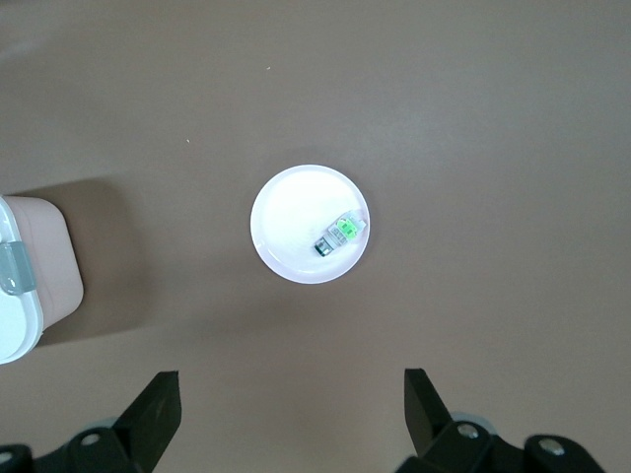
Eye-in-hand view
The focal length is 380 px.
Measure the width of the pink plate at column 290, row 232 from the image. I need it in m. Format: JSON
Answer:
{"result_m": 0.185}
How far is the pink plate at column 290, row 232 from where the picture was taken in m? Format: JSON
Answer:
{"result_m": 0.601}
